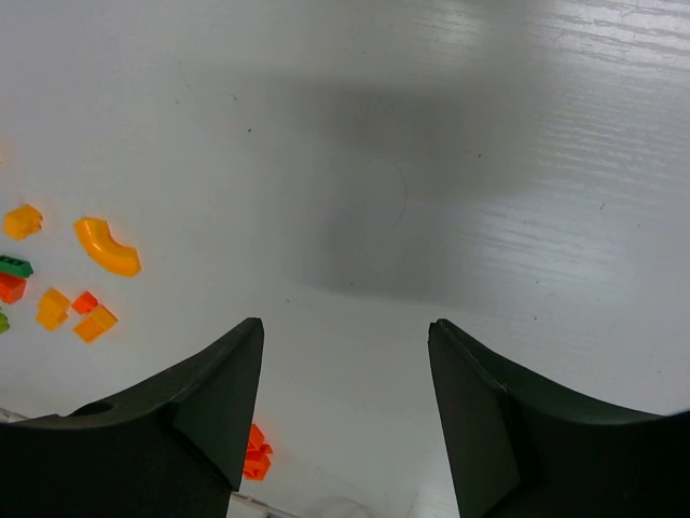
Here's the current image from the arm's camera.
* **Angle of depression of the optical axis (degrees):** 55
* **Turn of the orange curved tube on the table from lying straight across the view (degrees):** 46
